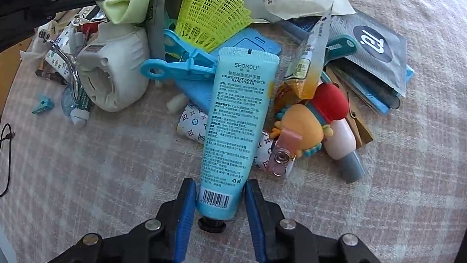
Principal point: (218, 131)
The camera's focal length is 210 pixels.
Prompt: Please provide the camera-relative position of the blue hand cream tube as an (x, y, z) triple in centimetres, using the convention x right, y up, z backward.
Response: 0.9, 0.8, -11.4

